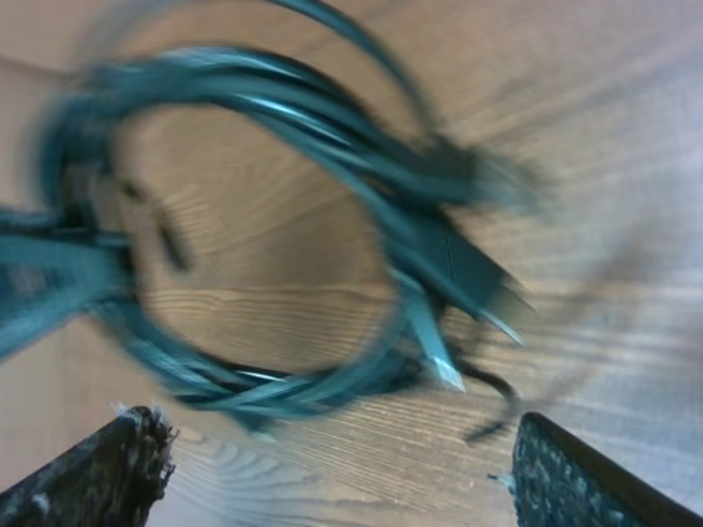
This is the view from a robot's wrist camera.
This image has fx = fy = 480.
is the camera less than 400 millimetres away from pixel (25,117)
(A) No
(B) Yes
(A) No
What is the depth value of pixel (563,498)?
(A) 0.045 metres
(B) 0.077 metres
(B) 0.077 metres
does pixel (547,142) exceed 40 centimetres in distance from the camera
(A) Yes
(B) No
(B) No
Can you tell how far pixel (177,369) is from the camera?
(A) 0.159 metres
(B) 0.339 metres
(A) 0.159 metres
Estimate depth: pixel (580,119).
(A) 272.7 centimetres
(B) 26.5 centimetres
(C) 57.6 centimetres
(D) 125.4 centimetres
(B) 26.5 centimetres
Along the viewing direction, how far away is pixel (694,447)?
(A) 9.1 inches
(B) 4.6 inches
(A) 9.1 inches
